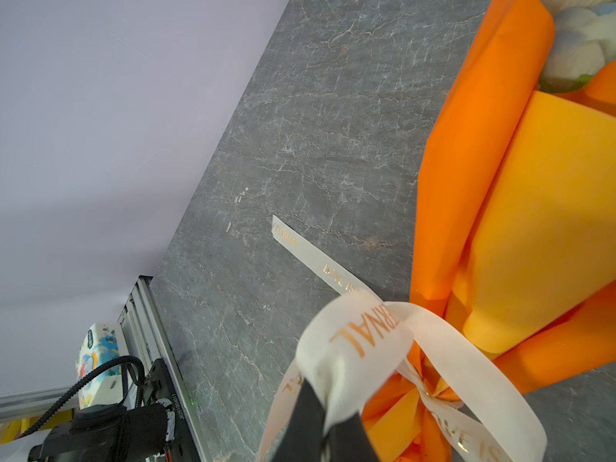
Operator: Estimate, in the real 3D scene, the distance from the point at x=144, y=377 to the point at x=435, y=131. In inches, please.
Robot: It's about 23.1 in.
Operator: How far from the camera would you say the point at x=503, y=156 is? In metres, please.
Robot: Roughly 0.146 m from the viewpoint.
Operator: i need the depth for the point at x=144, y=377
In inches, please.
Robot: Around 19.4 in.
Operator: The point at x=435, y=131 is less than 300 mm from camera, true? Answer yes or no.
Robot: yes
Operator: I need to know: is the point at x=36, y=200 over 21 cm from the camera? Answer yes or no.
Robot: yes
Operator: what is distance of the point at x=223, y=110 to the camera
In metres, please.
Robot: Depth: 0.555 m.
